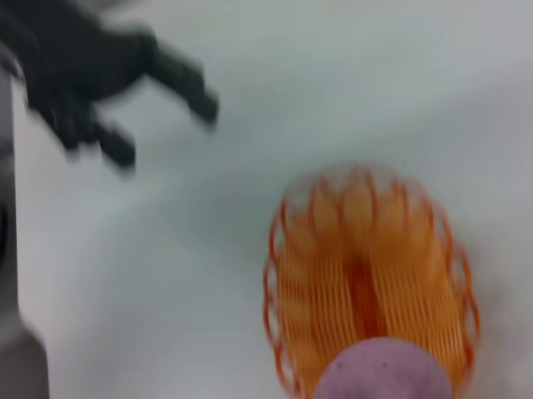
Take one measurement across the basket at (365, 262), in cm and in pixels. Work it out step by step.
Actual size: about 15.5 cm
Edges: (263, 283), (469, 277)
Apparent size = sqrt((469 - 263)^2 + (283 - 277)^2) = 206 px
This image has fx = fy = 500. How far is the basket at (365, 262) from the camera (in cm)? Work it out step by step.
Distance from the camera = focal length * actual size / apparent size = 500 * 15.5 / 206 = 37.6 cm
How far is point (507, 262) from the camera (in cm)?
37.0
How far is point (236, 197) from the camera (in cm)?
48.6
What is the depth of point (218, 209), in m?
0.48
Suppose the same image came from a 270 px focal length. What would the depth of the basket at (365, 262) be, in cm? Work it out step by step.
Distance from the camera = focal length * actual size / apparent size = 270 * 15.5 / 206 = 20.3 cm
